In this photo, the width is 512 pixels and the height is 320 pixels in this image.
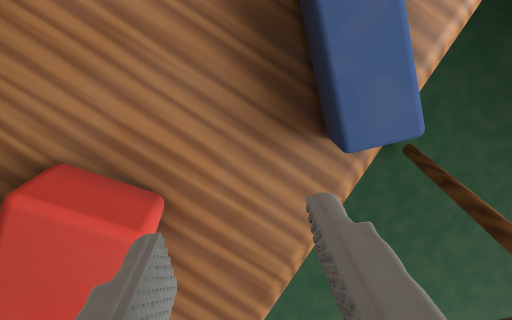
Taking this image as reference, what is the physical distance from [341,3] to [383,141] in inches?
3.44

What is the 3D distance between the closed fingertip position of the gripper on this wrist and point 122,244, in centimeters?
11.7

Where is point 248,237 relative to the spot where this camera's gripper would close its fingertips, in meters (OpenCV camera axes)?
(0.000, 0.028, 0.184)

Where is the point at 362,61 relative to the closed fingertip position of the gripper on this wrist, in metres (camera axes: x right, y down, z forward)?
(0.070, -0.091, 0.102)

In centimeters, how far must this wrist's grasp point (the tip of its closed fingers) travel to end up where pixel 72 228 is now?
13.2

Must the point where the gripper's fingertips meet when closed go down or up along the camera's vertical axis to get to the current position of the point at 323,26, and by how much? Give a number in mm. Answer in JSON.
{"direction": "up", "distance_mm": 110}

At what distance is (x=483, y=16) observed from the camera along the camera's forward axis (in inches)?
43.18

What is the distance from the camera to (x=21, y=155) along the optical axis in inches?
13.63

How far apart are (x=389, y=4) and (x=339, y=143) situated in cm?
8.7

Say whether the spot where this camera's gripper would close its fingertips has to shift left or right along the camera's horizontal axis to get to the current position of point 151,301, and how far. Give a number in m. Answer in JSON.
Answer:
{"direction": "left", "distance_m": 0.026}

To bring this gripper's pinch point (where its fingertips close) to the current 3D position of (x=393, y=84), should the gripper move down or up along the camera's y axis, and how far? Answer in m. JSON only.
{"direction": "up", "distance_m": 0.077}

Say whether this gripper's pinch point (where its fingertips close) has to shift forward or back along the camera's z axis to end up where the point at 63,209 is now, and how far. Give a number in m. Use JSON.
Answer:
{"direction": "forward", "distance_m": 0.090}

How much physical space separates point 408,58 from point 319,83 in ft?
0.20

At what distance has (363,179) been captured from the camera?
3.858ft

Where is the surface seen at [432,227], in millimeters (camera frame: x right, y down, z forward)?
(449, 172, 1212)

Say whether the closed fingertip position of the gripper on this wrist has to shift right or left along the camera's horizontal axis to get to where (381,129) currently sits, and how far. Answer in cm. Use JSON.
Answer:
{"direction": "right", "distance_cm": 8.4}

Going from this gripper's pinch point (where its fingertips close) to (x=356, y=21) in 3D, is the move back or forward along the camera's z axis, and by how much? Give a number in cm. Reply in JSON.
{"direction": "forward", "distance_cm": 9.7}

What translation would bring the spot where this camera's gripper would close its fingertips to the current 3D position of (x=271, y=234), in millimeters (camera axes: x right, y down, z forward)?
(18, 26, 184)

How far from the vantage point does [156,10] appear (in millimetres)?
327

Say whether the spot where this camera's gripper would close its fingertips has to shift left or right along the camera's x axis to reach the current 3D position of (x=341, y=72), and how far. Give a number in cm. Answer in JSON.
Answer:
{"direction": "right", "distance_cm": 5.7}
